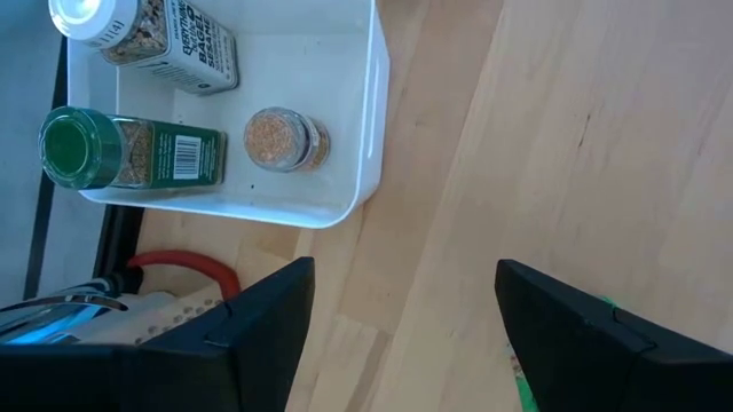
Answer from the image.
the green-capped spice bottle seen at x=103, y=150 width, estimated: 0.04 metres
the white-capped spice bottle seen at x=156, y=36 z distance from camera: 0.21 metres
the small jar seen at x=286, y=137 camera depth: 0.22 metres
